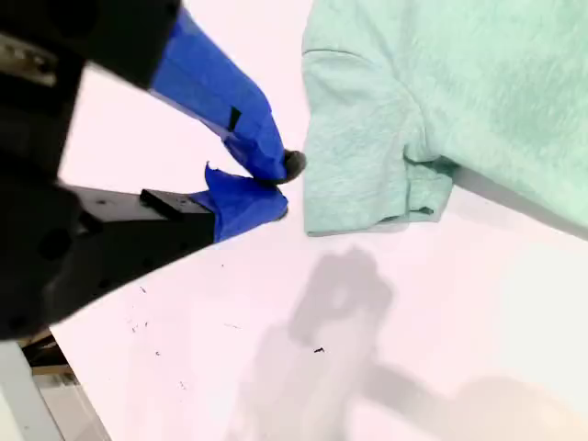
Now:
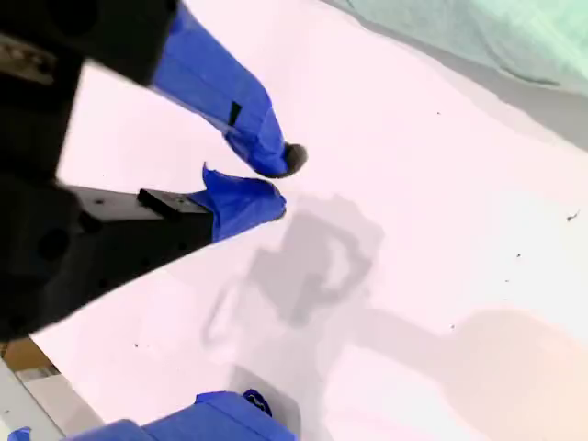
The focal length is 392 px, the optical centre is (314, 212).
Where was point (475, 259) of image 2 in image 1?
out of view
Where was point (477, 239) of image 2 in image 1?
out of view
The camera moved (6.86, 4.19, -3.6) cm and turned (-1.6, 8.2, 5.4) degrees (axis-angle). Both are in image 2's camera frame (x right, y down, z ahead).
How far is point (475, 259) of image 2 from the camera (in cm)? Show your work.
In image 1: out of view, so can't triangulate
Depth ≈ 15.7 cm
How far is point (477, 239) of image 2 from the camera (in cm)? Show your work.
In image 1: out of view, so can't triangulate
Depth ≈ 15.7 cm
